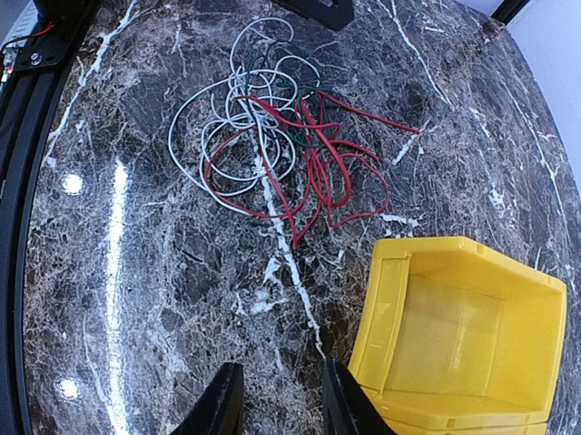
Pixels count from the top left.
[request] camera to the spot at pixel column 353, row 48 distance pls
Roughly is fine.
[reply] Approx. 0.31 metres
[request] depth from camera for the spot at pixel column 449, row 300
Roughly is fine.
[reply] Approx. 0.24 metres
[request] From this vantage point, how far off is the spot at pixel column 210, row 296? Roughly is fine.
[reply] Approx. 0.21 metres
